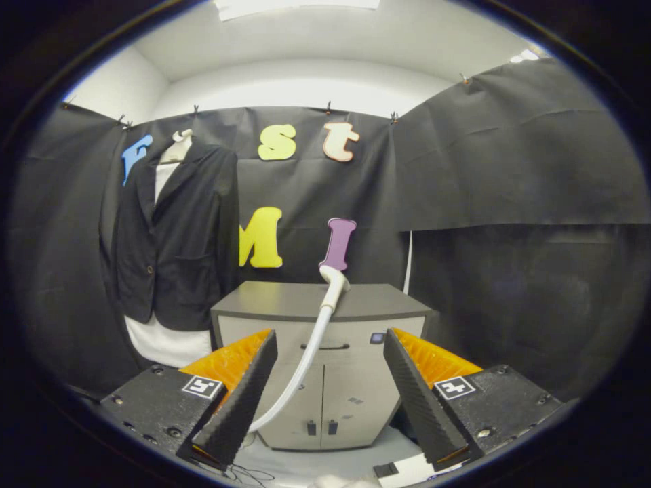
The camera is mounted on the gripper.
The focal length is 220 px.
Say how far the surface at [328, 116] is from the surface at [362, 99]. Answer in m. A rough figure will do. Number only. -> 0.28
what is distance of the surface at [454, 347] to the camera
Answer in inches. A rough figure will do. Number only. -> 27
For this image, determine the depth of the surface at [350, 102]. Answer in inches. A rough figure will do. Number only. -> 41
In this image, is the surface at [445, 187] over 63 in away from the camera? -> no
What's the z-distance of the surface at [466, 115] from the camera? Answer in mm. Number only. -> 550
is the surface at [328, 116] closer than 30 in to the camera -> no
